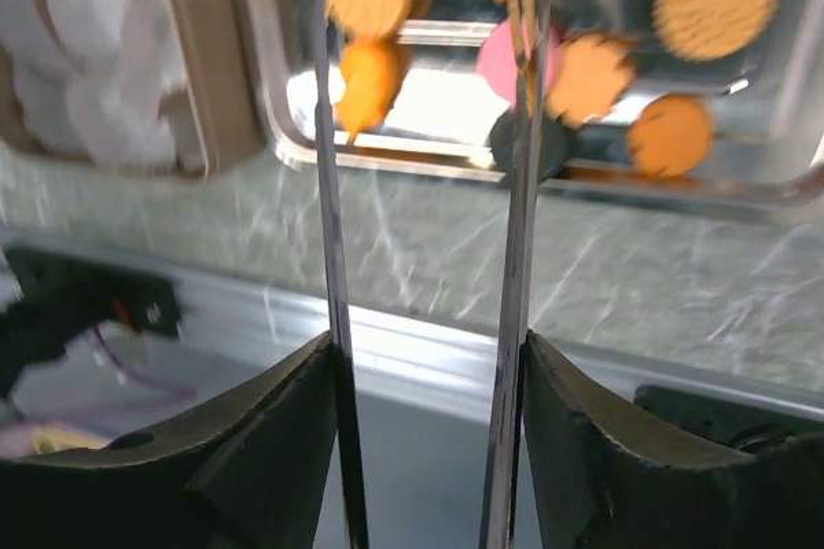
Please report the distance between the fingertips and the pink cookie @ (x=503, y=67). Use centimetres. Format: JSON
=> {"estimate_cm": 19.2}
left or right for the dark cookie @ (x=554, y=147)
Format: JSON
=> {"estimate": "right"}
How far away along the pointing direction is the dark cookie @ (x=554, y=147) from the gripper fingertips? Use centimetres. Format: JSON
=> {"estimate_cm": 16.2}
